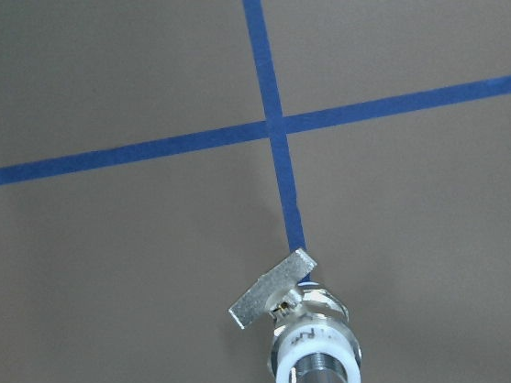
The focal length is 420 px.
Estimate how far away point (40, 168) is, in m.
0.245
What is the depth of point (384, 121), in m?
0.239
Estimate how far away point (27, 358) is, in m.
0.263
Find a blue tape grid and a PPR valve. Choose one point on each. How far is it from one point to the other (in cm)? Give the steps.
Blue tape grid: at (277, 124), depth ≈ 24.0 cm
PPR valve: at (314, 338), depth ≈ 18.6 cm
Offset in the image plane ≈ 10.8 cm
Depth offset = 24.0 − 18.6 = 5.4 cm
Straight-line distance = √(offset in the image plane² + depth offset²) = √(10.8² + 5.4²) = 12.1 cm
